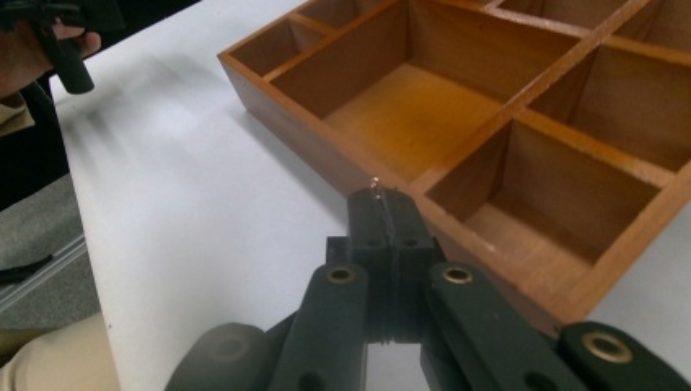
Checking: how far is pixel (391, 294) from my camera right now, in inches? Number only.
3.0
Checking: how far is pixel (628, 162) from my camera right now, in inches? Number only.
4.8
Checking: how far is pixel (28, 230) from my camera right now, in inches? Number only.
54.7
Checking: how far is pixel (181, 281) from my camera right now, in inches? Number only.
7.9
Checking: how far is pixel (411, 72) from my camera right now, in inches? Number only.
10.5
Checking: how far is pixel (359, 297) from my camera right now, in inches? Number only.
2.5
